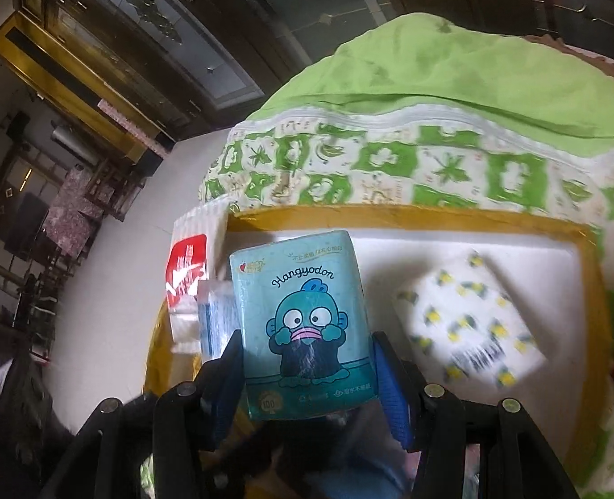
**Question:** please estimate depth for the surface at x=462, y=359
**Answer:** 9.5 cm

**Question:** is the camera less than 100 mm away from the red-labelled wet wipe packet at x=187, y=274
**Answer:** no

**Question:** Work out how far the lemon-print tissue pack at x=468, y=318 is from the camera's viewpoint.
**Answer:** 10.4 cm

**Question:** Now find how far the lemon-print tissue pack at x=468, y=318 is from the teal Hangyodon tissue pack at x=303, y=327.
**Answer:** 7.4 cm

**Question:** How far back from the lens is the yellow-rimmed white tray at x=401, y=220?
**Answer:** 15.3 cm

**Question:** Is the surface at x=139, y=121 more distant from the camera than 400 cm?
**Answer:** no

